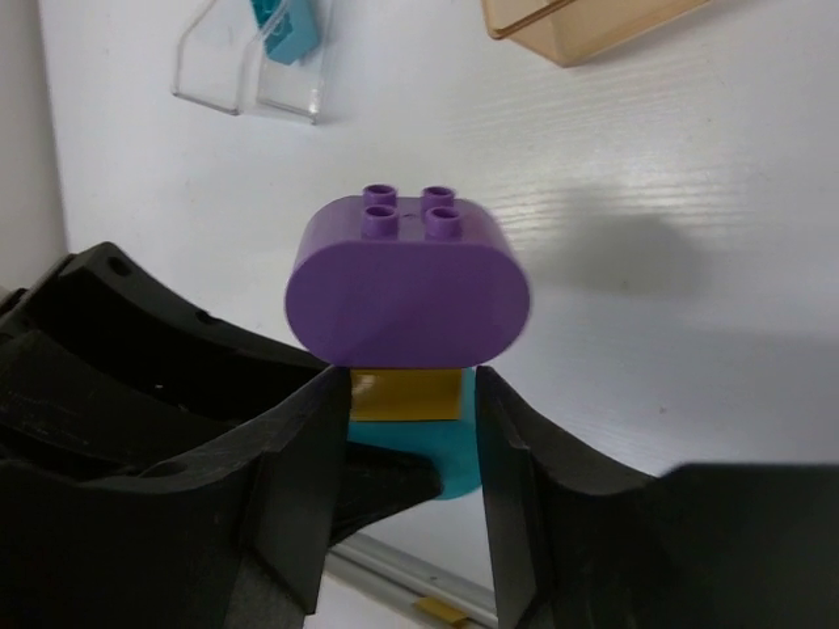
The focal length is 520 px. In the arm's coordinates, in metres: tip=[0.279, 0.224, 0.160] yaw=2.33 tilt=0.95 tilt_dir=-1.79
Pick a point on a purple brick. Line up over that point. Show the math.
Purple brick: pixel (407, 282)
Where the gripper would land: (410, 376)
Error right in the picture ≈ 0.011 m
Error up in the picture ≈ 0.029 m
Picture right, in the arm's axes = (cos(yaw), sin(yaw)) = (cos(2.33), sin(2.33)) = (-0.688, 0.725)
Picture up, in the arm's axes = (-sin(yaw), cos(yaw)) = (-0.725, -0.688)
Move = error right · picture right + error up · picture up = 0.011 · (-0.688, 0.725) + 0.029 · (-0.725, -0.688) = (-0.029, -0.012) m
Goal = tip + move = (0.279, 0.224) + (-0.029, -0.012) = (0.250, 0.212) m
Distance to move = √((-0.029)² + (-0.012)²) = 0.031 m
Lined up before moving (within 0.02 m)? 0.031 ≥ 0.02, so no
